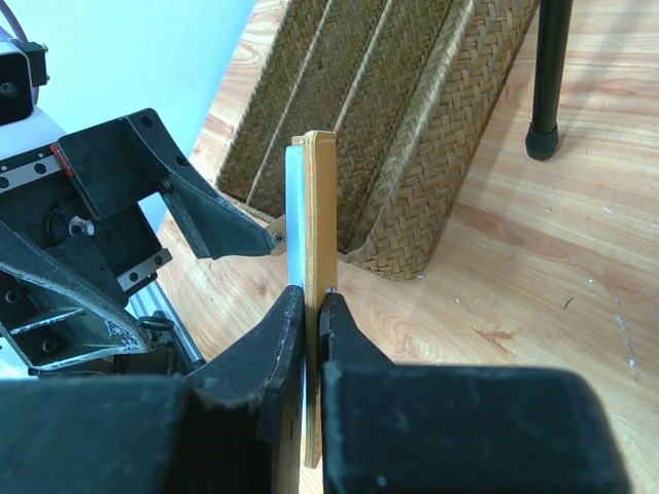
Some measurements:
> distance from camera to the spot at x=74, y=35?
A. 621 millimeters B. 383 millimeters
A
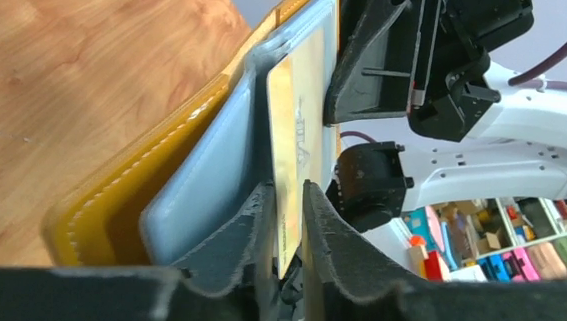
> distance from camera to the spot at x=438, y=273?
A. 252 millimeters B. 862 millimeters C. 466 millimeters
B
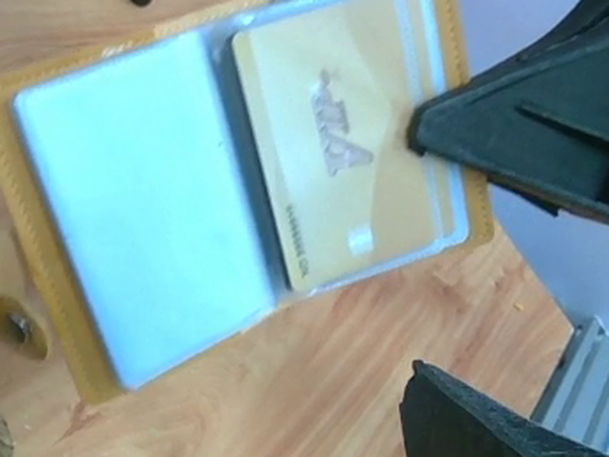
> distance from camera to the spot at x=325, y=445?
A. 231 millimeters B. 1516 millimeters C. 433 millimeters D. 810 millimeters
C
